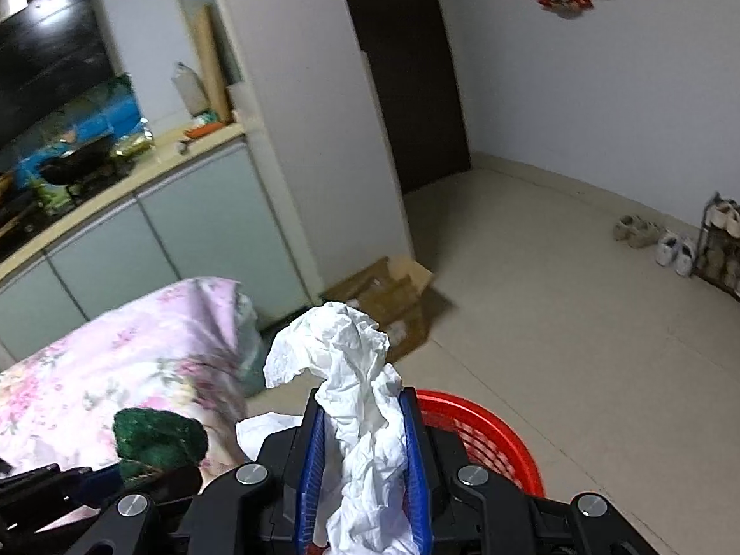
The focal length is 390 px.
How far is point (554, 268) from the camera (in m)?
1.38
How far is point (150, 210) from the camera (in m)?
1.06
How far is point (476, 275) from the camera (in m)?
1.47
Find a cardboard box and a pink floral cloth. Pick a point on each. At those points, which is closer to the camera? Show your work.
Cardboard box: pixel (389, 289), depth ≈ 110.9 cm
Pink floral cloth: pixel (166, 349), depth ≈ 40.2 cm
Comparison: 40.2 < 110.9
Answer: pink floral cloth
